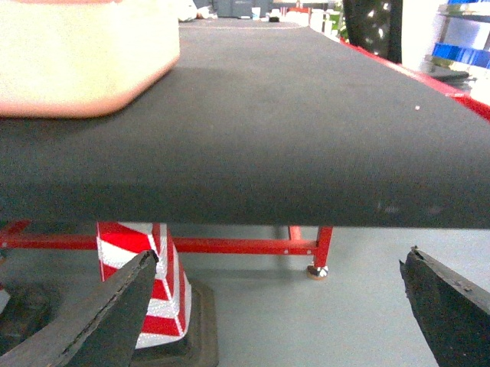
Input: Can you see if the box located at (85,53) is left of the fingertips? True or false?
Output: true
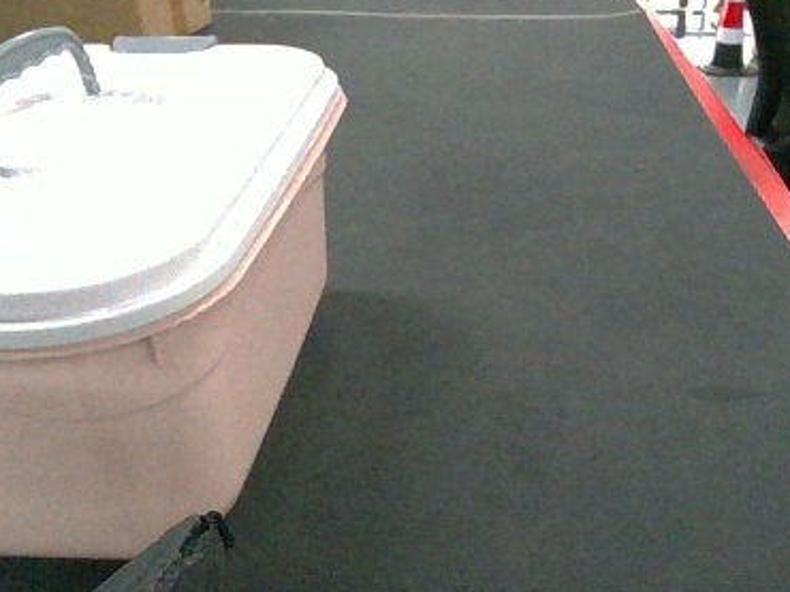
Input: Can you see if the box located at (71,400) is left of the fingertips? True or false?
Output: true
